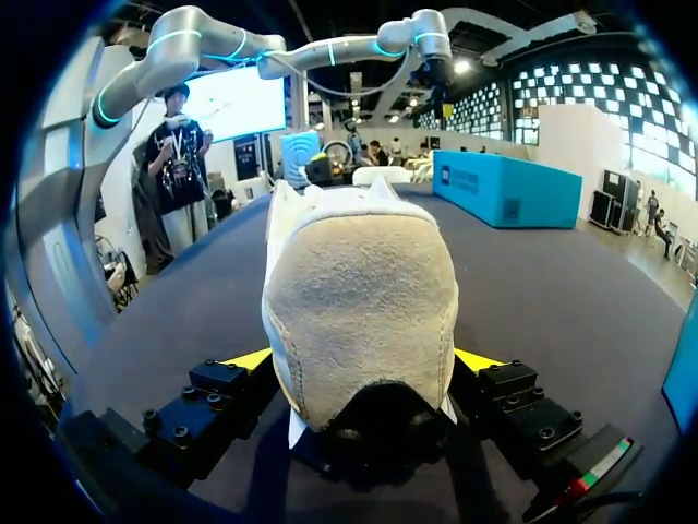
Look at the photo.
<question>Please report the distance between the lens and point (310, 143).
a) 16.973 m
b) 5.072 m
c) 2.773 m
d) 9.278 m</question>
<answer>c</answer>
<question>Point (502, 241) — depth?
a) 0.179 m
b) 0.333 m
c) 0.097 m</question>
<answer>b</answer>
<question>What is the distance between the camera and point (280, 408)?
a) 0.056 m
b) 0.545 m
c) 0.120 m
d) 0.256 m</question>
<answer>c</answer>
